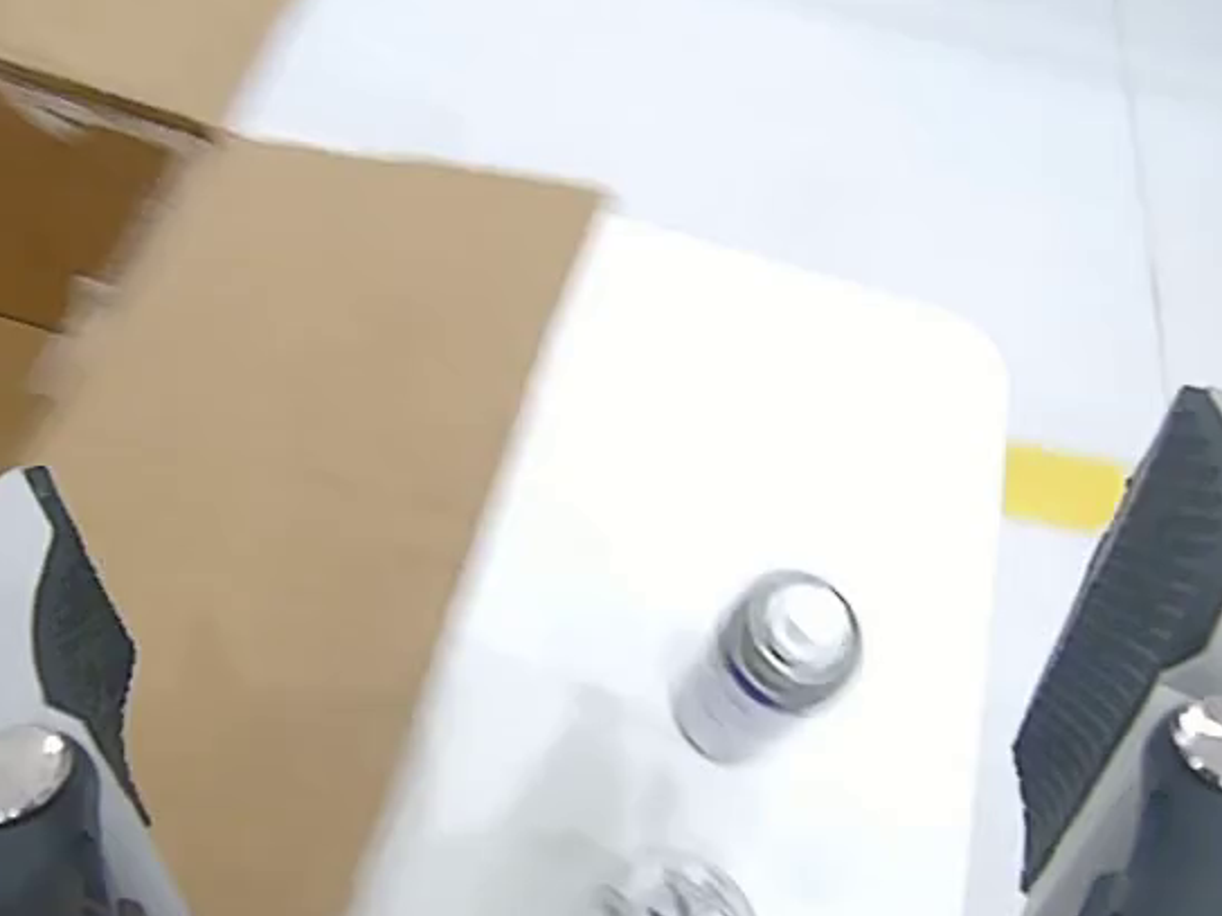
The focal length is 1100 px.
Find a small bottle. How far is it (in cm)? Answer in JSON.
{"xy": [786, 651], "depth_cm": 32.9}
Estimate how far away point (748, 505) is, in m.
0.46
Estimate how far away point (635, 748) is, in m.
0.41
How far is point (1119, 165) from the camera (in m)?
1.45
